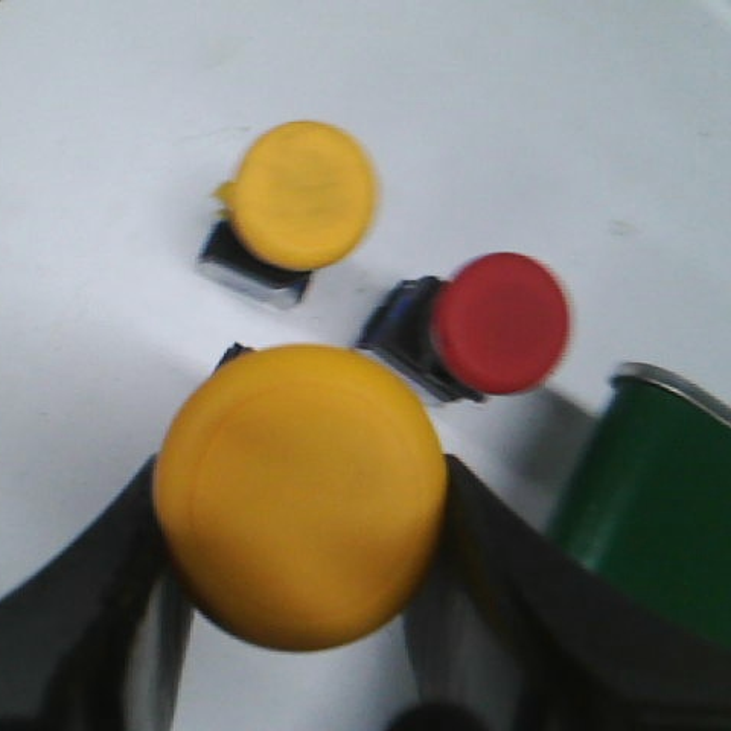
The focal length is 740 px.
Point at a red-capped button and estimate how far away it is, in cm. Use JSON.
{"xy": [498, 326], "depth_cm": 19.4}
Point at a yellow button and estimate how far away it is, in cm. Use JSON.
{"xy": [302, 468], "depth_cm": 10.2}
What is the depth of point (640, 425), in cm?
20.8
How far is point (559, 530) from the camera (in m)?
0.206
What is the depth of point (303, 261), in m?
0.187
